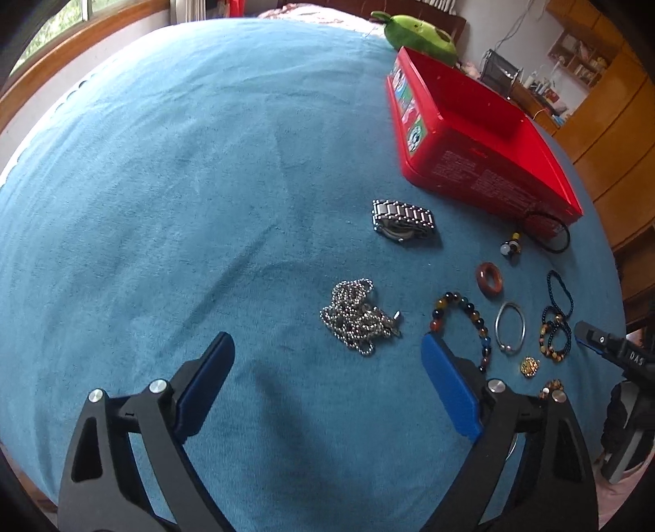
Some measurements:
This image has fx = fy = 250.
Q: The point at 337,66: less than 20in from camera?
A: Yes
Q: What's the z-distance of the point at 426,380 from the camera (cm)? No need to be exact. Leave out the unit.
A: 15
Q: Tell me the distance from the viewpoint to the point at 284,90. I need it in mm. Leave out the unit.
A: 239
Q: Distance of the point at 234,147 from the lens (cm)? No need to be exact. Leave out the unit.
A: 19
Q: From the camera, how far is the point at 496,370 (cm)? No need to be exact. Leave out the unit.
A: 16
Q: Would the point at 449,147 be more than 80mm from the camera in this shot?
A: Yes
